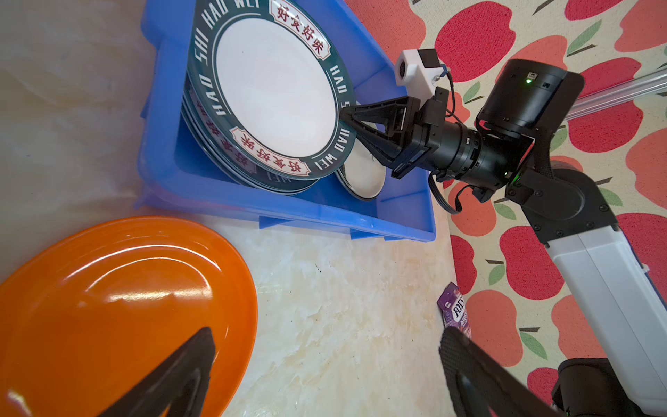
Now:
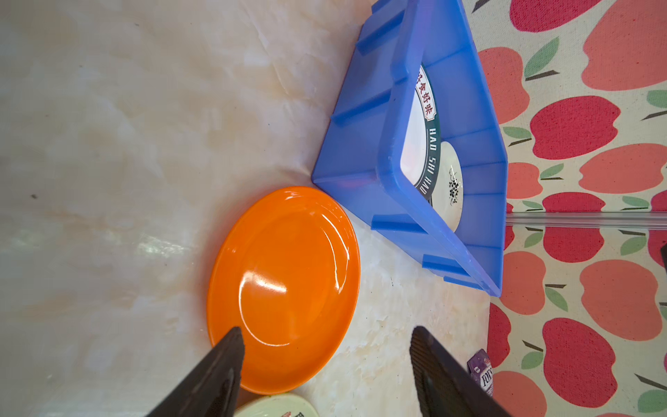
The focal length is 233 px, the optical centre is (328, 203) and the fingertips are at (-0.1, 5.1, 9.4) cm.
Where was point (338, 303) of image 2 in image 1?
[233, 342]
